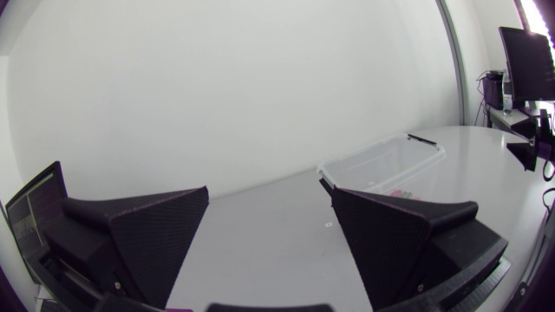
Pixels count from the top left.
Comparing pixel 127,35 with pixel 279,247, the nearer to the camera is pixel 279,247.
The 3D distance between pixel 279,247 and pixel 127,35 comes to 1.047 metres.
Along the camera's viewing axis, pixel 332,170 is 0.482 metres out.
In this image, the depth of pixel 358,7 is roughly 0.717 metres.
Taking depth into account, pixel 358,7 and pixel 229,103 are 0.774 metres apart.
Looking at pixel 249,262 and pixel 229,103, the camera sits closer to pixel 249,262.
The distance from the camera to pixel 107,107 is 0.695 metres.
